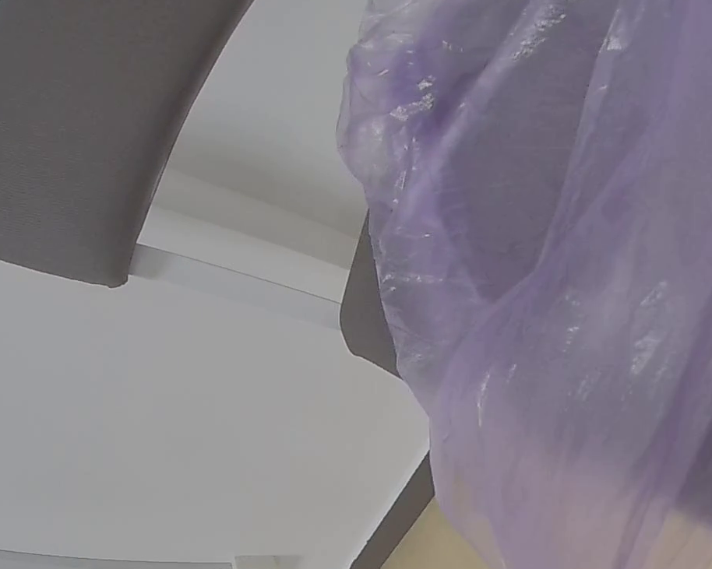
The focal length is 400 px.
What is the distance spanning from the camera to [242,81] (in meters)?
0.65

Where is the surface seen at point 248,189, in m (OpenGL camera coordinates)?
(-0.183, 0.166, -0.710)

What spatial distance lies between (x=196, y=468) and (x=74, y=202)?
431 mm

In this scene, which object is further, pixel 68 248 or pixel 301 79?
pixel 301 79

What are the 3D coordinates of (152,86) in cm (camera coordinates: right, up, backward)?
(-15.4, 15.5, -29.3)

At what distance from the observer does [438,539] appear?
0.69 meters

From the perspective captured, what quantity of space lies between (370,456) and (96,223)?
54.2 cm

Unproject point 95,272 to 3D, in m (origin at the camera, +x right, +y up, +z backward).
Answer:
(-0.195, 0.018, -0.288)

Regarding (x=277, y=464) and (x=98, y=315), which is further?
(x=277, y=464)

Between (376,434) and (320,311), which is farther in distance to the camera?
(376,434)

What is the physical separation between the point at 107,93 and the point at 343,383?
444 mm

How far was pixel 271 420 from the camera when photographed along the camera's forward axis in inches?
21.99

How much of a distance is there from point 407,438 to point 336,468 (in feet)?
0.43

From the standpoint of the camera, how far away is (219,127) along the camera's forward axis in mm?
663

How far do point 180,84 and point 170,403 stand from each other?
386mm

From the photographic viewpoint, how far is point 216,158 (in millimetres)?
677

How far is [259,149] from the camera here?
2.271ft

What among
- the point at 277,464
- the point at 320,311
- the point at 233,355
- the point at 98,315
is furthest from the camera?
the point at 277,464

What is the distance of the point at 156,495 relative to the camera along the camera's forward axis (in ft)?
1.79

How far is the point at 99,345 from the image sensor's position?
467 millimetres

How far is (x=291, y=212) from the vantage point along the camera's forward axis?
0.73m

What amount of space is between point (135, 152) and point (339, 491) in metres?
0.60

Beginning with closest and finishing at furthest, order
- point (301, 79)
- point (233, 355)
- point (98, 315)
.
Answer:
point (98, 315), point (233, 355), point (301, 79)
